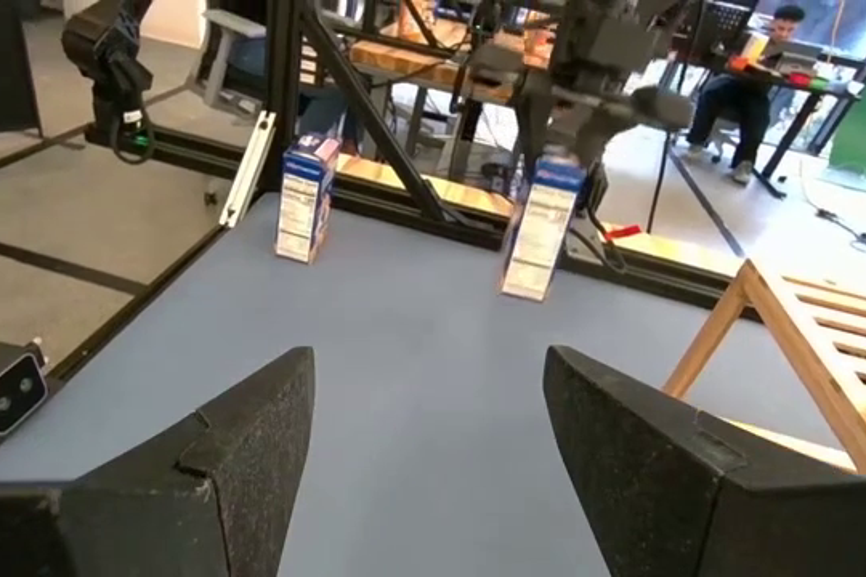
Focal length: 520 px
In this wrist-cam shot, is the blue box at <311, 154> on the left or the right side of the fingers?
For the blue box at <311, 154>, it's left.
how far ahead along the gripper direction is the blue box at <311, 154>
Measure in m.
It's 0.416 meters.
